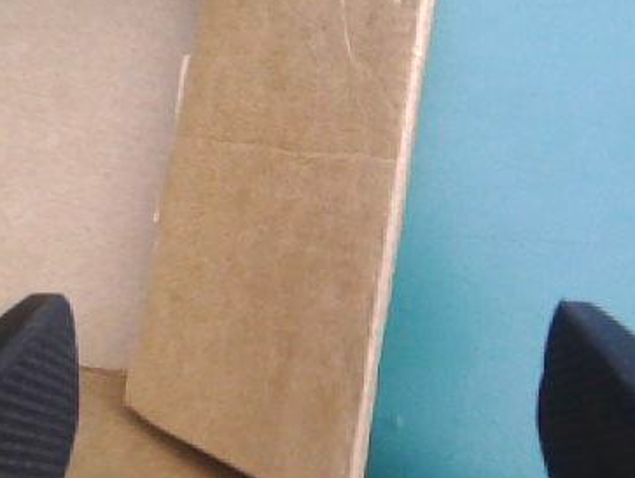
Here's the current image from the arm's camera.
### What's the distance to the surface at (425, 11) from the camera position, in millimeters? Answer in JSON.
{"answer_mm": 198}

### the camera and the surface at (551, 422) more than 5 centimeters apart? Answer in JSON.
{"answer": true}

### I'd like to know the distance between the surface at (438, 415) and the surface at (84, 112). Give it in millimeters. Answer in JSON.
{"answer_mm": 170}

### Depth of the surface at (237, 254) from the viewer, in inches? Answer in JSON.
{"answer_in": 9.5}

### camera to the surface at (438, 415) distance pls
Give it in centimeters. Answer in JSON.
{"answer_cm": 32.1}

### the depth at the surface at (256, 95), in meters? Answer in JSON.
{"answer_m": 0.241}

